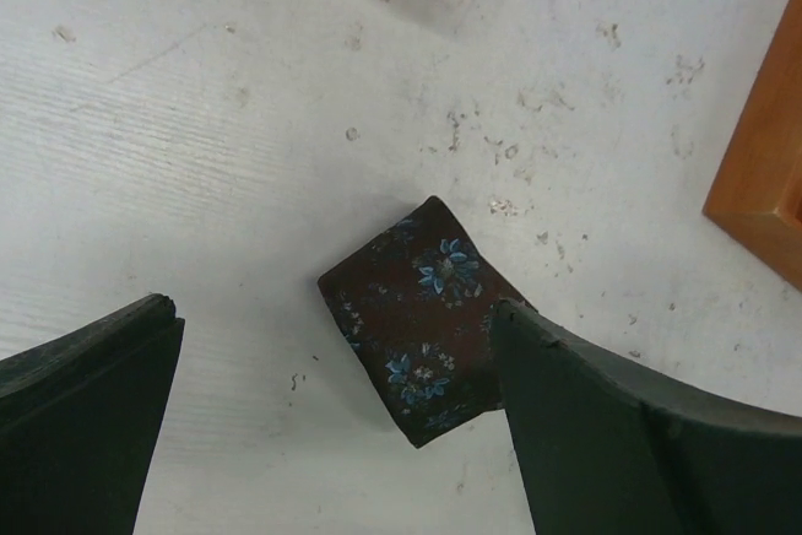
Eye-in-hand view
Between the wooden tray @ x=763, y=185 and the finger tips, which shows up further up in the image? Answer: the wooden tray @ x=763, y=185
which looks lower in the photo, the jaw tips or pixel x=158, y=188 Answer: the jaw tips
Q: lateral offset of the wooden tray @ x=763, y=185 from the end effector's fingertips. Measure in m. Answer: right by 0.269 meters
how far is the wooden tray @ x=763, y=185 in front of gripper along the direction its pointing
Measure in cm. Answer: 16.6 centimeters
